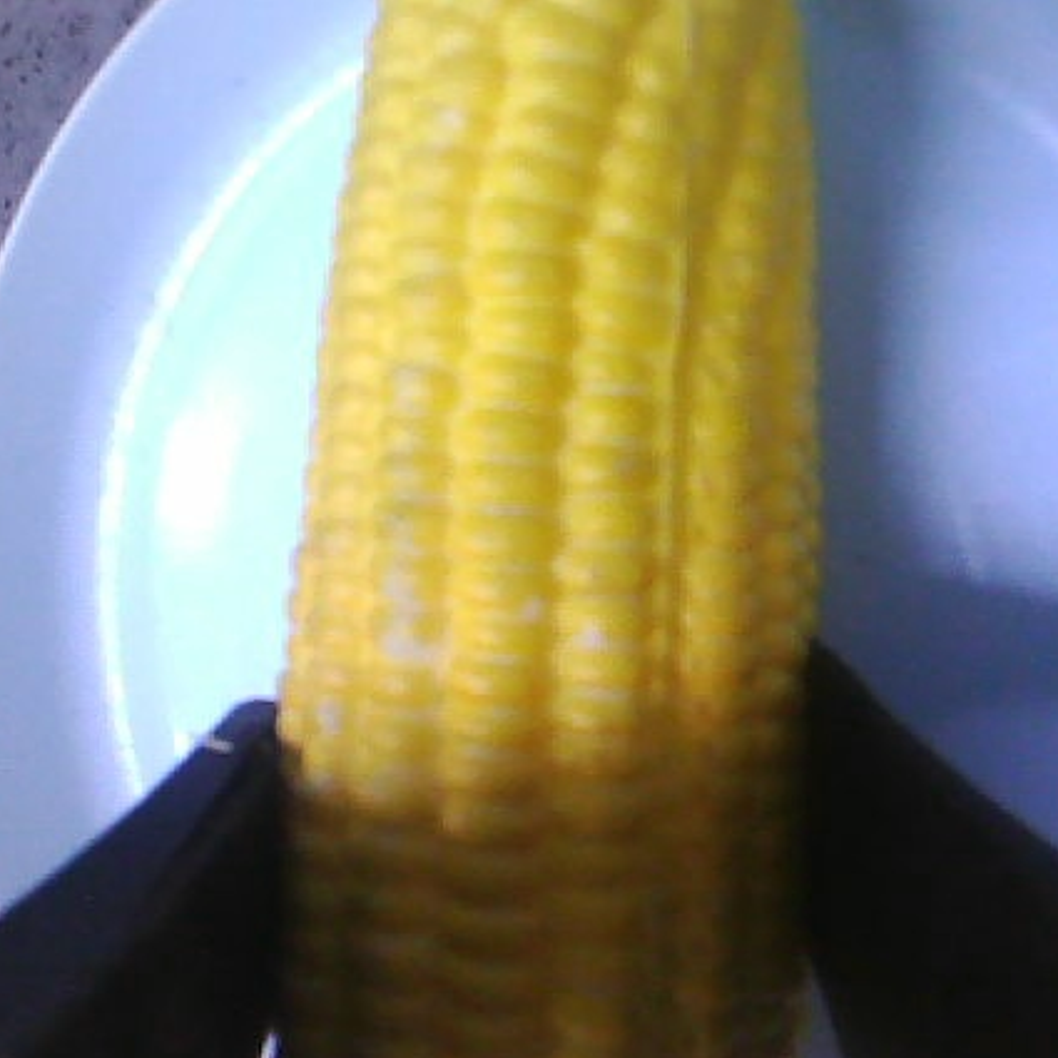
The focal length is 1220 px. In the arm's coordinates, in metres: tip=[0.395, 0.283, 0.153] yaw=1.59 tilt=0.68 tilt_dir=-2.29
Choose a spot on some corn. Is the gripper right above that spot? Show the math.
Corn: at (558, 501)
Spot straight below the gripper: (556, 782)
Gap right in the image ≈ 0.014 m
Gap up in the image ≈ 0.026 m
Image right, in the arm's axes = (cos(yaw), sin(yaw)) = (cos(1.59), sin(1.59)) = (-0.019, 1.000)
Image up, in the arm's axes = (-sin(yaw), cos(yaw)) = (-1.000, -0.019)
Move = gap right × image right + gap up × image up = 0.014 × (-0.019, 1.000) + 0.026 × (-1.000, -0.019) = (-0.026, 0.014) m
Goal = tip + move = (0.395, 0.283) + (-0.026, 0.014) = (0.369, 0.297) m
Distance to move = √((-0.026)² + 0.014²) = 0.030 m
Lined up (within 0.02 m)? 0.030 ≥ 0.02, so no
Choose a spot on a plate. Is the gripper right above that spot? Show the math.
Plate: at (1031, 275)
Spot straight below the gripper: (556, 782)
Gap right in the image ≈ 0.041 m
Gap up in the image ≈ 0.047 m
Image right, in the arm's axes = (cos(yaw), sin(yaw)) = (cos(1.59), sin(1.59)) = (-0.019, 1.000)
Image up, in the arm's axes = (-sin(yaw), cos(yaw)) = (-1.000, -0.019)
Move = gap right × image right + gap up × image up = 0.041 × (-0.019, 1.000) + 0.047 × (-1.000, -0.019) = (-0.048, 0.040) m
Goal = tip + move = (0.395, 0.283) + (-0.048, 0.040) = (0.347, 0.323) m
Distance to move = √((-0.048)² + 0.040²) = 0.062 m
Lined up (within 0.02 m)? 0.062 ≥ 0.02, so no
